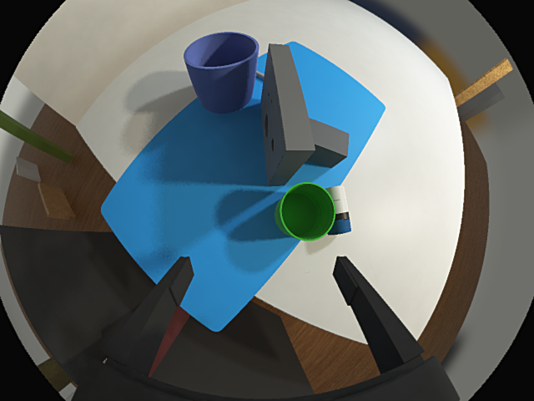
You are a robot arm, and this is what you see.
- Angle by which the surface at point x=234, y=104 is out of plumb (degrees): 4 degrees
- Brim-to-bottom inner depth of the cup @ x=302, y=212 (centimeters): 4.5 centimeters
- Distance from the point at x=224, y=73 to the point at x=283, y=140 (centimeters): 12.3 centimeters
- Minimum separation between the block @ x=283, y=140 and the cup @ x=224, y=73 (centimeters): 1.4 centimeters
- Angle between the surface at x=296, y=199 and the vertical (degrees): 90 degrees
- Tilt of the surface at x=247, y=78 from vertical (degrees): 1 degree
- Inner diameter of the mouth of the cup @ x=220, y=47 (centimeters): 9.0 centimeters
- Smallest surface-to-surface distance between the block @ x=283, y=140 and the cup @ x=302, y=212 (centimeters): 1.1 centimeters
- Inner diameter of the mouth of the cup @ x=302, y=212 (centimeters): 6.0 centimeters
